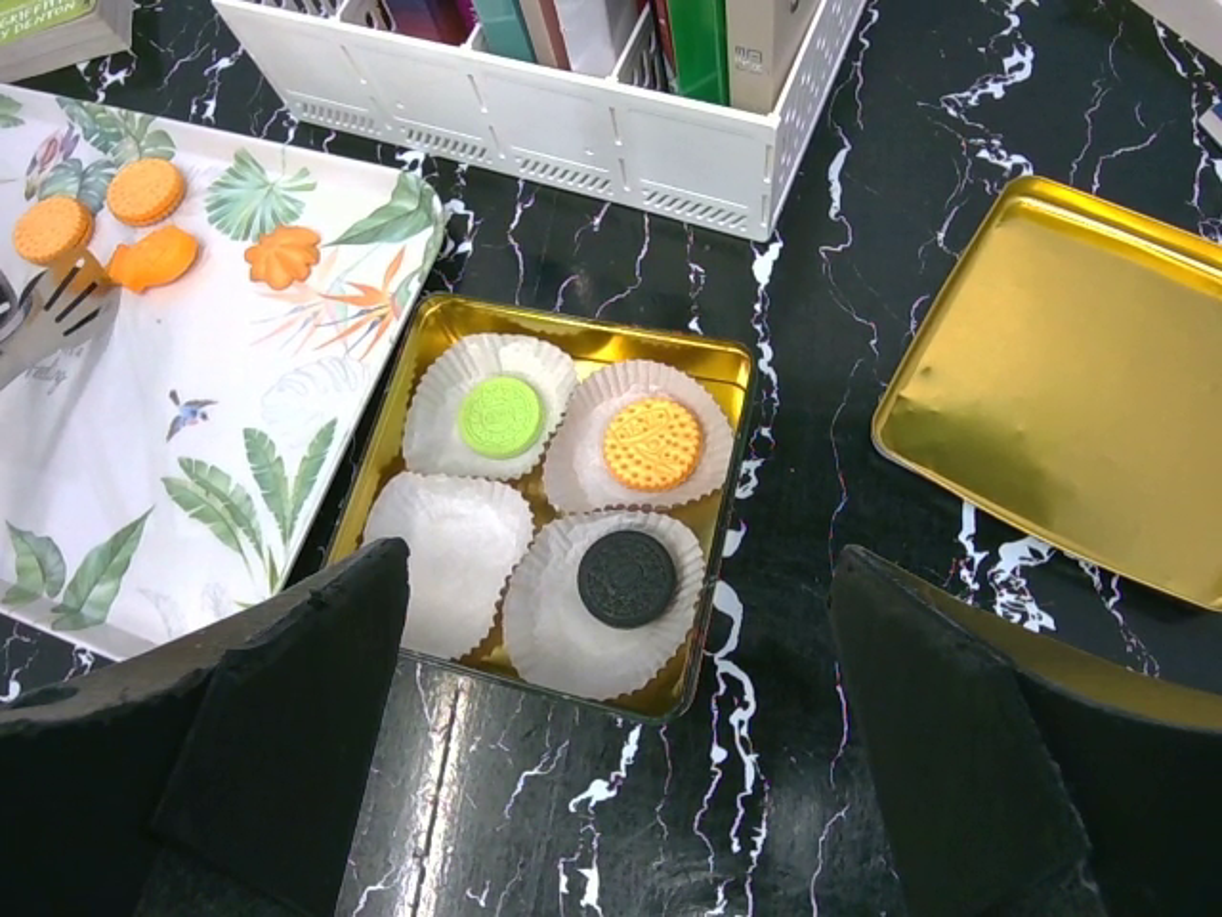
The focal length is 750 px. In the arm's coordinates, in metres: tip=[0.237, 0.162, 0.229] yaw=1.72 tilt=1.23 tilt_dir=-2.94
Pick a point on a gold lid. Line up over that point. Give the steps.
Gold lid: pixel (1068, 402)
Going straight down, the gripper lands at: (685, 654)
Error right in the image ≈ 0.188 m
Error up in the image ≈ 0.118 m
Image right, in the arm's axes = (cos(yaw), sin(yaw)) = (cos(1.72), sin(1.72)) = (-0.149, 0.989)
Image up, in the arm's axes = (-sin(yaw), cos(yaw)) = (-0.989, -0.149)
Move = error right * image right + error up * image up = 0.188 * (-0.149, 0.989) + 0.118 * (-0.989, -0.149) = (-0.145, 0.168) m
New position = tip + move = (0.237, 0.162) + (-0.145, 0.168) = (0.092, 0.330) m
Length of the move = sqrt((-0.145)^2 + 0.168^2) = 0.222 m
Lined up to begin with (within 0.02 m)? 0.222 >= 0.02, so no
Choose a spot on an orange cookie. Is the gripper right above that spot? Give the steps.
Orange cookie: pixel (652, 440)
Going straight down, the gripper lands at: (685, 654)
Error right in the image ≈ -0.015 m
Error up in the image ≈ 0.105 m
Image right, in the arm's axes = (cos(yaw), sin(yaw)) = (cos(1.72), sin(1.72)) = (-0.149, 0.989)
Image up, in the arm's axes = (-sin(yaw), cos(yaw)) = (-0.989, -0.149)
Move = error right * image right + error up * image up = -0.015 * (-0.149, 0.989) + 0.105 * (-0.989, -0.149) = (-0.102, -0.030) m
New position = tip + move = (0.237, 0.162) + (-0.102, -0.030) = (0.135, 0.132) m
Length of the move = sqrt((-0.102)^2 + (-0.030)^2) = 0.106 m
Lined up (within 0.02 m)? 0.106 >= 0.02, so no
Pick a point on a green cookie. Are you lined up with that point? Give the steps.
Green cookie: pixel (505, 415)
Going straight down, the gripper lands at: (685, 654)
Error right in the image ≈ -0.091 m
Error up in the image ≈ 0.126 m
Image right, in the arm's axes = (cos(yaw), sin(yaw)) = (cos(1.72), sin(1.72)) = (-0.149, 0.989)
Image up, in the arm's axes = (-sin(yaw), cos(yaw)) = (-0.989, -0.149)
Move = error right * image right + error up * image up = -0.091 * (-0.149, 0.989) + 0.126 * (-0.989, -0.149) = (-0.111, -0.109) m
New position = tip + move = (0.237, 0.162) + (-0.111, -0.109) = (0.126, 0.053) m
Length of the move = sqrt((-0.111)^2 + (-0.109)^2) = 0.156 m
Lined up (within 0.02 m)? 0.156 >= 0.02, so no
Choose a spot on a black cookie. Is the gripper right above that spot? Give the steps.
Black cookie: pixel (627, 575)
Going straight down, the gripper lands at: (685, 654)
Error right in the image ≈ -0.028 m
Error up in the image ≈ 0.040 m
Image right, in the arm's axes = (cos(yaw), sin(yaw)) = (cos(1.72), sin(1.72)) = (-0.149, 0.989)
Image up, in the arm's axes = (-sin(yaw), cos(yaw)) = (-0.989, -0.149)
Move = error right * image right + error up * image up = -0.028 * (-0.149, 0.989) + 0.040 * (-0.989, -0.149) = (-0.035, -0.034) m
New position = tip + move = (0.237, 0.162) + (-0.035, -0.034) = (0.202, 0.128) m
Length of the move = sqrt((-0.035)^2 + (-0.034)^2) = 0.049 m
Lined up (within 0.02 m)? 0.049 >= 0.02, so no
